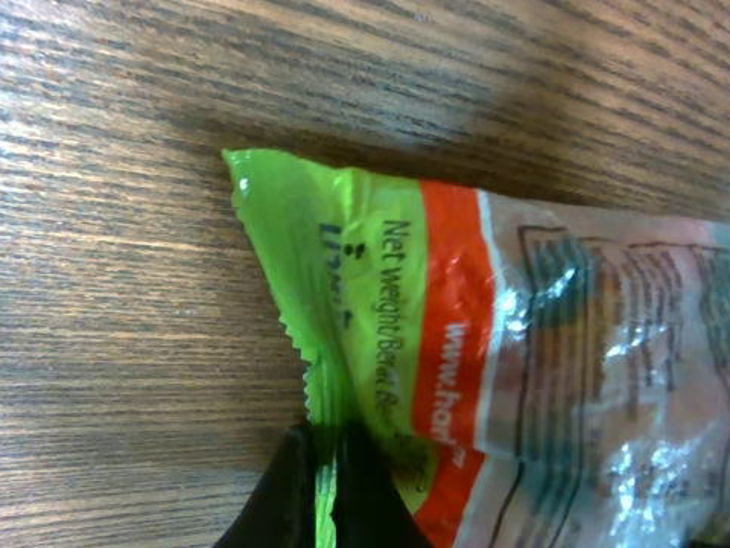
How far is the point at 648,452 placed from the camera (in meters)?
0.096

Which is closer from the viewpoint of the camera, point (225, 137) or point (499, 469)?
point (225, 137)

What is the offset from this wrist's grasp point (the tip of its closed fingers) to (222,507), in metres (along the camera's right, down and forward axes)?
(-0.021, 0.013, 0.002)

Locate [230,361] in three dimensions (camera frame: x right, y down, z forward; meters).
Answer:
(-0.023, 0.015, 0.083)

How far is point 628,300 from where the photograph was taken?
9.1cm

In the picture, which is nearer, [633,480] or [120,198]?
[120,198]

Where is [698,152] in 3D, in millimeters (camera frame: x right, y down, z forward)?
(71, -26, 110)

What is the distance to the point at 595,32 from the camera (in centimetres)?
8.7

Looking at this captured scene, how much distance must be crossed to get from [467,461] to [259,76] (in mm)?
74

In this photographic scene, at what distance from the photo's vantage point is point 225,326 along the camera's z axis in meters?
0.080

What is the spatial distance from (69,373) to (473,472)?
7.1 cm

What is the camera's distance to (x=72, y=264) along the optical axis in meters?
0.066

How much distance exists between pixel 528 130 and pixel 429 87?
22 millimetres

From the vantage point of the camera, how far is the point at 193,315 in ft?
0.252

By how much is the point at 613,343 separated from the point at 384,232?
4.8 centimetres

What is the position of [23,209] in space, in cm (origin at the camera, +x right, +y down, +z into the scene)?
(-4.5, -0.8, 6.1)

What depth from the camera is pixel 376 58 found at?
7.3 centimetres

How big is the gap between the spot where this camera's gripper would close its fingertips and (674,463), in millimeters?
67

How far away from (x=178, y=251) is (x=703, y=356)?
9.7cm

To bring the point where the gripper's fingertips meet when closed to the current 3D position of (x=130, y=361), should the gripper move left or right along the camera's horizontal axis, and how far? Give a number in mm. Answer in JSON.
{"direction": "left", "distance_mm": 29}

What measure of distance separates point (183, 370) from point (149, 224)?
0.026 metres

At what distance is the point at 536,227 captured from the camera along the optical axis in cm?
8.7

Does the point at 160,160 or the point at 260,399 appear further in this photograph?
the point at 260,399

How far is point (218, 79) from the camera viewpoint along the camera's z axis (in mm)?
65

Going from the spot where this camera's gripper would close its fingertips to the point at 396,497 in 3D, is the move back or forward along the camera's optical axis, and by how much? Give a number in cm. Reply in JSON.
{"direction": "back", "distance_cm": 2.8}
